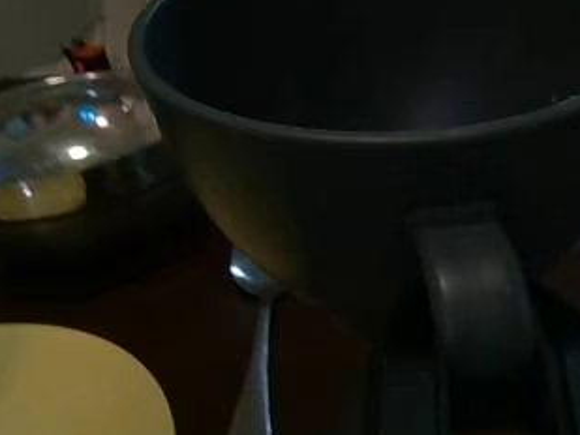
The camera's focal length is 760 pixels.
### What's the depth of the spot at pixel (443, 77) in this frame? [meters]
It's 0.167 m away.

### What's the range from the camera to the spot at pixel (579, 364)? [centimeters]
About 8.1 cm from the camera.

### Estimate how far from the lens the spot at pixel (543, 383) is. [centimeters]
Around 8.1 cm.

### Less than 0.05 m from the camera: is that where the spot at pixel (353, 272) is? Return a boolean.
False

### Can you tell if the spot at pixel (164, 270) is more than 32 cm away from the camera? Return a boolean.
True

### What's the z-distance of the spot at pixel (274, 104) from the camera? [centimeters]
The camera is 16.1 cm from the spot at pixel (274, 104).

